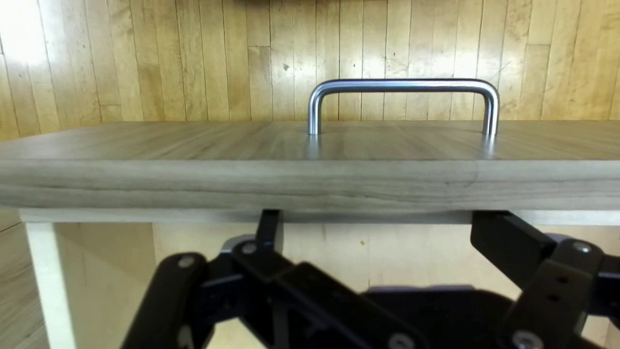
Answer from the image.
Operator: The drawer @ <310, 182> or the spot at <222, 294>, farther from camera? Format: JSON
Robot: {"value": "drawer @ <310, 182>"}
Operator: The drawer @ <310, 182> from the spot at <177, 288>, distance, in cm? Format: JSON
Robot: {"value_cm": 6}
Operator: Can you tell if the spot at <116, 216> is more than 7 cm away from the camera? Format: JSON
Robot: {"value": true}
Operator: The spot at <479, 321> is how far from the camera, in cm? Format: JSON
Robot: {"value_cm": 9}
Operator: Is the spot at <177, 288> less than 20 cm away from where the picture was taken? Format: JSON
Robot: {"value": true}
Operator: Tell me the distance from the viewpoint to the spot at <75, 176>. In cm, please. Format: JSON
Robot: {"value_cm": 14}
